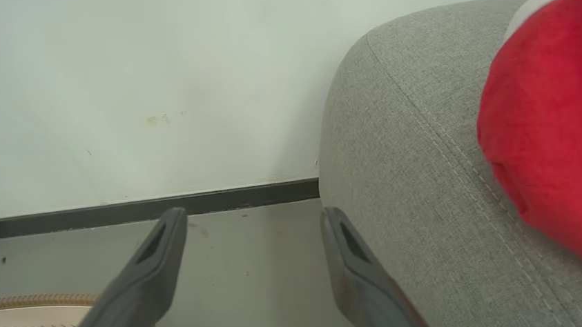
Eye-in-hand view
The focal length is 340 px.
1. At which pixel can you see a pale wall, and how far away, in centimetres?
<101, 58>, 44.2 cm
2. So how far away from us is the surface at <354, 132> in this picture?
Relative to the camera, the surface at <354, 132> sits at a depth of 31.4 cm.
